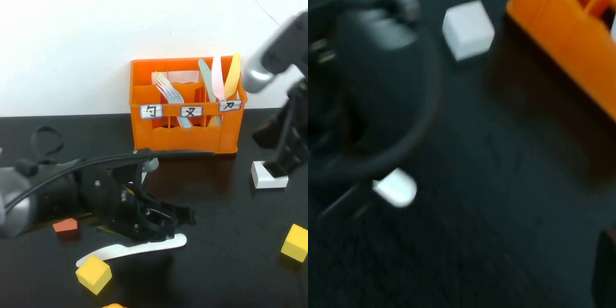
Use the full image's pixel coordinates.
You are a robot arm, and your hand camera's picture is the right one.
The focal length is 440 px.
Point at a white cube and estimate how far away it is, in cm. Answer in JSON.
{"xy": [469, 29], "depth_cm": 38.3}
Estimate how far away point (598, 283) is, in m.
0.116
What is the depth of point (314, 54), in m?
0.205
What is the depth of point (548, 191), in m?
0.370
